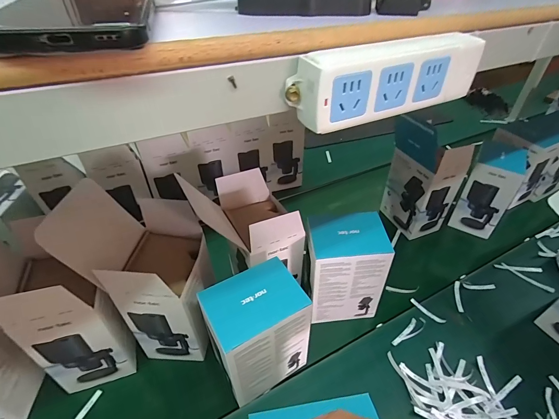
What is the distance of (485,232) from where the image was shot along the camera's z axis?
2.919 feet

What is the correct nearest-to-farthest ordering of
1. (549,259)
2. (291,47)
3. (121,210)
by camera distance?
(291,47)
(121,210)
(549,259)

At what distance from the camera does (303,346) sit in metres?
0.57

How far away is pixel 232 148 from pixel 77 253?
49.0cm

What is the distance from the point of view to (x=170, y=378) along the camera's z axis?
69.0cm

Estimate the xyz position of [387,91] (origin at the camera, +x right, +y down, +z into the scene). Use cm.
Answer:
(8.4, -9.2, 23.8)

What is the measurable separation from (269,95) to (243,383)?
18.69 inches

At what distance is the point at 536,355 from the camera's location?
648mm

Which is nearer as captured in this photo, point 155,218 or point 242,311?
point 242,311

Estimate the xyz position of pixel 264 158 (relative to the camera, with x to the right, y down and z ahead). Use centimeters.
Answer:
(-4.4, -15.5, 95.0)

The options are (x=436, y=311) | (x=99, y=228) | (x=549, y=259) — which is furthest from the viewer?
(x=549, y=259)

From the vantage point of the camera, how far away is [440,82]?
259mm

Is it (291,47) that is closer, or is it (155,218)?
(291,47)

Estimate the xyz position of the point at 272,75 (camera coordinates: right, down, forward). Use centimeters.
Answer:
(-0.4, -9.7, 22.7)

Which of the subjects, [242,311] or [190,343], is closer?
[242,311]

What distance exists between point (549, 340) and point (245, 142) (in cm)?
88.4

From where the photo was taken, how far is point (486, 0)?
1.588 feet

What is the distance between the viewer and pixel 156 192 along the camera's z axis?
841 millimetres

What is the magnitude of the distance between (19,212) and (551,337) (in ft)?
4.18

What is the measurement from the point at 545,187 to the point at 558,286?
413 millimetres

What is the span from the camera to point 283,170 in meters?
1.03

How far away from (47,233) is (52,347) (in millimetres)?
206

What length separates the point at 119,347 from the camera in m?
0.59
